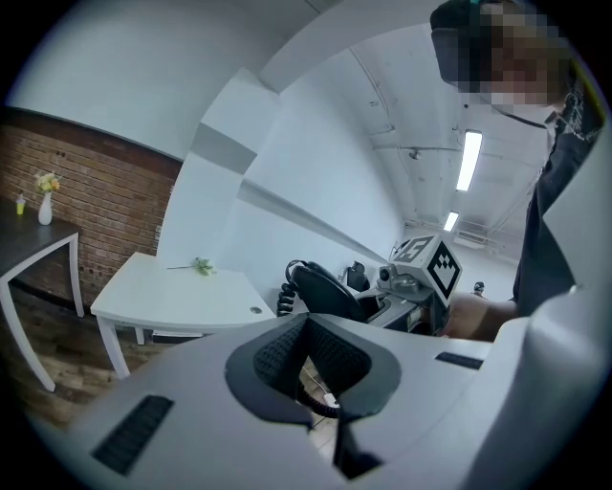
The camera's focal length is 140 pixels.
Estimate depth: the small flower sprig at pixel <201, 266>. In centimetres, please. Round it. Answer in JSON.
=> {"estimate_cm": 81}
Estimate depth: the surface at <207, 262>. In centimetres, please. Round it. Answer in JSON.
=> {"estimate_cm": 84}
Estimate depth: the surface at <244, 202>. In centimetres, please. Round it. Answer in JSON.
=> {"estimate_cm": 98}
